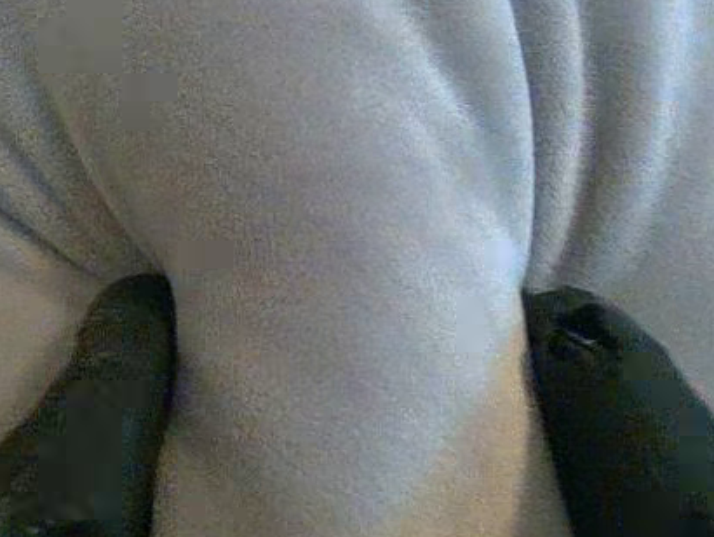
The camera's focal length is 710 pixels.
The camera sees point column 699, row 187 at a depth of 11 centimeters.
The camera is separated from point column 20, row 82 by 9 centimeters.
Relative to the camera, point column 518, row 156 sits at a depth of 9 centimeters.
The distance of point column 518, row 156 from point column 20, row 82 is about 6 centimeters.
